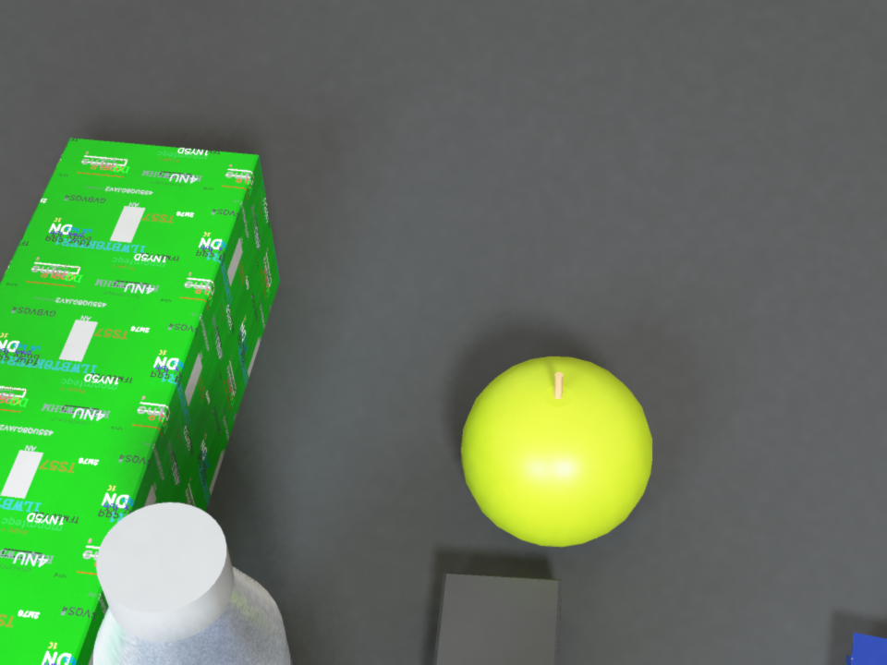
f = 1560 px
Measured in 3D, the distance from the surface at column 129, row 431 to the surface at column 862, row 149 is 33.0 centimeters.
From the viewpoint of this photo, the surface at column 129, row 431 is 46.9 centimeters away.
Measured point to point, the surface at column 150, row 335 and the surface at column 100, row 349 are 1.6 centimeters apart.
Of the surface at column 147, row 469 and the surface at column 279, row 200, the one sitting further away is the surface at column 279, row 200.
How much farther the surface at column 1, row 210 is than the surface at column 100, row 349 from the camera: 14.0 centimeters.
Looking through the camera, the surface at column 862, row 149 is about 63.6 centimeters away.
